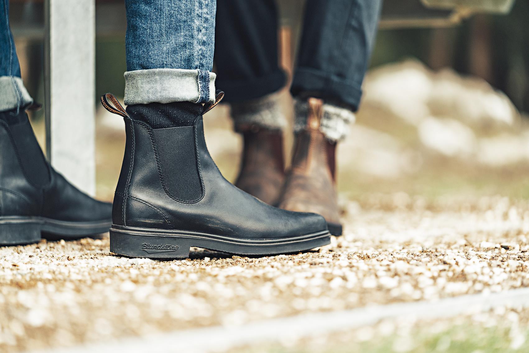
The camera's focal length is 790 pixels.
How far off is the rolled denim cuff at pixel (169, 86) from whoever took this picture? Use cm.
102.6 cm
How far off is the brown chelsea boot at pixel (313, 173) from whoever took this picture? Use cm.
130.0 cm
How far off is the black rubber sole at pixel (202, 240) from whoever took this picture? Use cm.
107.1 cm
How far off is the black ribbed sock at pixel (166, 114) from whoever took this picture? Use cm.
104.8 cm
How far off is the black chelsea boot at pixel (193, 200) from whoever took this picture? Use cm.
107.0 cm
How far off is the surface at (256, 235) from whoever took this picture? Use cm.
109.1 cm
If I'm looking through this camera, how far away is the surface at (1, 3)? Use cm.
113.0 cm
